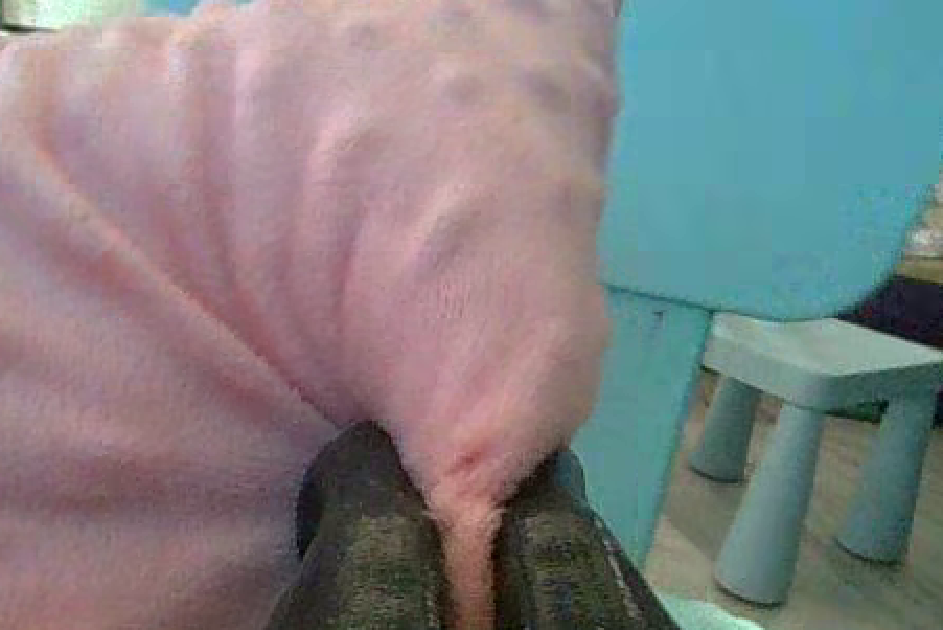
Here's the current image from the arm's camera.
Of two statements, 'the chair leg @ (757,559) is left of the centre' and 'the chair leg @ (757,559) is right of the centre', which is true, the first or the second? the second
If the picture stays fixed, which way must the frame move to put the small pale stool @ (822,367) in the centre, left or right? right
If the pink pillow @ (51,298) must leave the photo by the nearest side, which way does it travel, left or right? left
